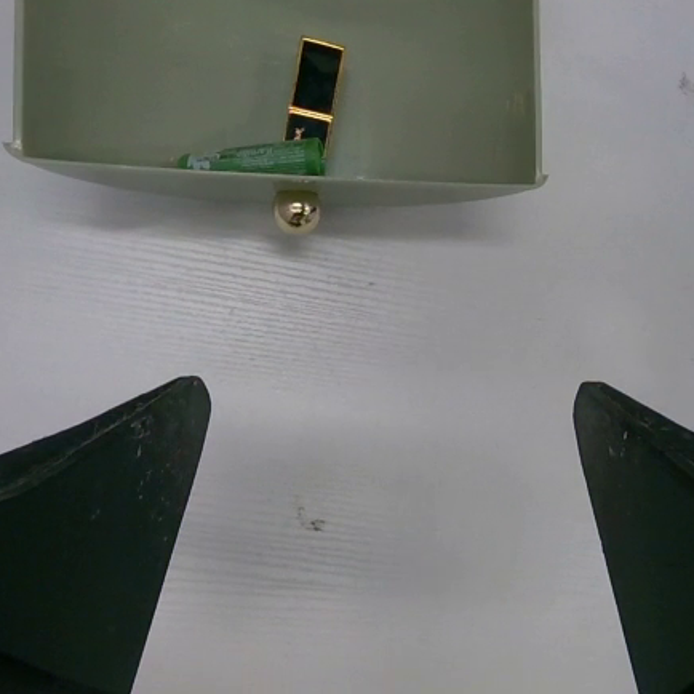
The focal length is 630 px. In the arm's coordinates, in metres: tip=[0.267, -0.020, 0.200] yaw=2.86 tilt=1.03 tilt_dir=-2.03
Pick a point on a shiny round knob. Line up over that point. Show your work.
Shiny round knob: pixel (298, 207)
Spot straight below the gripper: (307, 394)
Gap right in the picture ≈ -0.012 m
Gap up in the picture ≈ 0.085 m
Picture right, in the arm's axes = (cos(yaw), sin(yaw)) = (cos(2.86), sin(2.86)) = (-0.961, 0.278)
Picture up, in the arm's axes = (-sin(yaw), cos(yaw)) = (-0.278, -0.961)
Move = gap right × picture right + gap up × picture up = -0.012 × (-0.961, 0.278) + 0.085 × (-0.278, -0.961) = (-0.012, -0.085) m
Target = tip + move = (0.267, -0.020) + (-0.012, -0.085) = (0.255, -0.105) m
Distance to move = √((-0.012)² + (-0.085)²) = 0.086 m
Lined up before the move (within 0.02 m)? 0.086 ≥ 0.02, so no
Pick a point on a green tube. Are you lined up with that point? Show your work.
Green tube: pixel (301, 157)
Spot straight below the gripper: (307, 394)
Gap right in the picture ≈ -0.011 m
Gap up in the picture ≈ 0.107 m
Picture right, in the arm's axes = (cos(yaw), sin(yaw)) = (cos(2.86), sin(2.86)) = (-0.961, 0.278)
Picture up, in the arm's axes = (-sin(yaw), cos(yaw)) = (-0.278, -0.961)
Move = gap right × picture right + gap up × picture up = -0.011 × (-0.961, 0.278) + 0.107 × (-0.278, -0.961) = (-0.019, -0.106) m
Target = tip + move = (0.267, -0.020) + (-0.019, -0.106) = (0.248, -0.126) m
Distance to move = √((-0.019)² + (-0.106)²) = 0.108 m
Lined up (within 0.02 m)? 0.108 ≥ 0.02, so no
